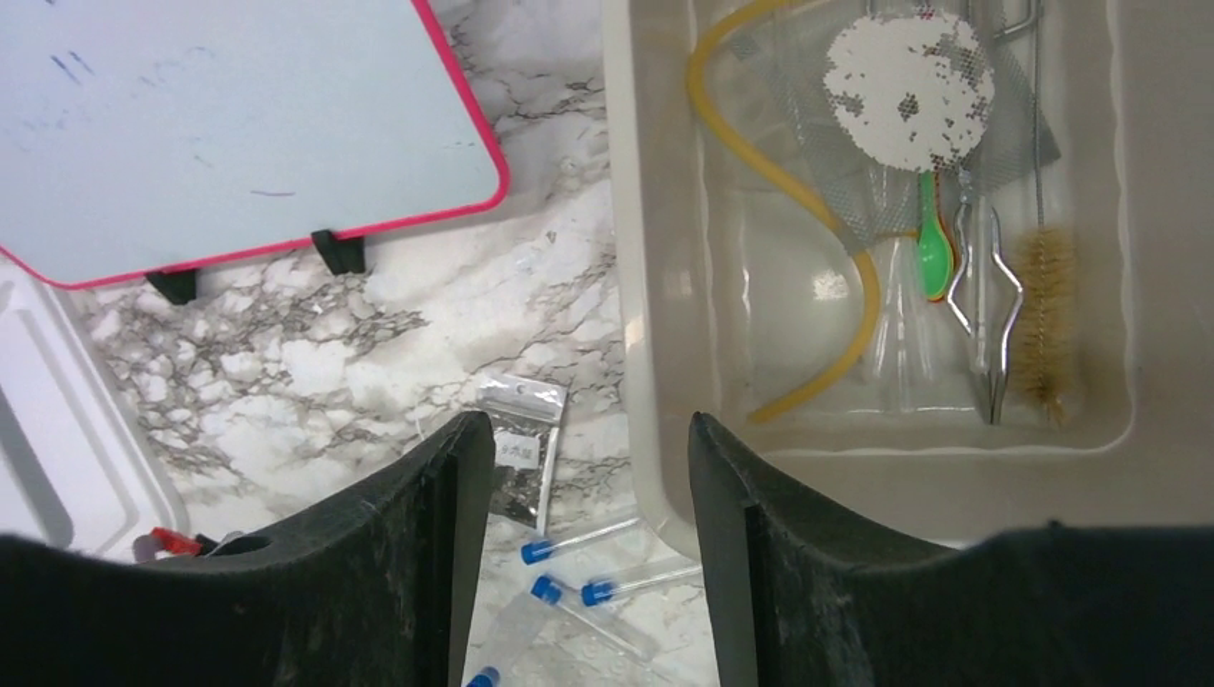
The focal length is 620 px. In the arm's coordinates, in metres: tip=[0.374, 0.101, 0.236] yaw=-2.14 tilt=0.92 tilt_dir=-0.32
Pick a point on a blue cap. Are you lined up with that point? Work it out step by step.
Blue cap: at (600, 590)
Going straight down, the gripper lands at: (665, 401)
Gap right in the picture: about -0.074 m
Gap up in the picture: about -0.127 m
Picture right, in the arm's axes = (cos(yaw), sin(yaw)) = (cos(-2.14), sin(-2.14)) = (-0.539, -0.842)
Picture up, in the arm's axes = (-sin(yaw), cos(yaw)) = (0.842, -0.539)
Move = gap right * picture right + gap up * picture up = -0.074 * (-0.539, -0.842) + (-0.127) * (0.842, -0.539) = (-0.067, 0.131) m
New position = tip + move = (0.374, 0.101) + (-0.067, 0.131) = (0.307, 0.232) m
Length of the move = sqrt((-0.067)^2 + 0.131^2) = 0.147 m
Lined up (within 0.02 m)? 0.147 >= 0.02, so no
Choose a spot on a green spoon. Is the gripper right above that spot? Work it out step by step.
Green spoon: at (934, 239)
Going straight down, the gripper lands at: (665, 401)
Gap right in the picture: about 0.110 m
Gap up in the picture: about 0.073 m
Picture right, in the arm's axes = (cos(yaw), sin(yaw)) = (cos(-2.14), sin(-2.14)) = (-0.539, -0.842)
Picture up, in the arm's axes = (-sin(yaw), cos(yaw)) = (0.842, -0.539)
Move = gap right * picture right + gap up * picture up = 0.110 * (-0.539, -0.842) + 0.073 * (0.842, -0.539) = (0.002, -0.132) m
New position = tip + move = (0.374, 0.101) + (0.002, -0.132) = (0.376, -0.031) m
Length of the move = sqrt(0.002^2 + (-0.132)^2) = 0.132 m
Lined up (within 0.02 m)? 0.132 >= 0.02, so no
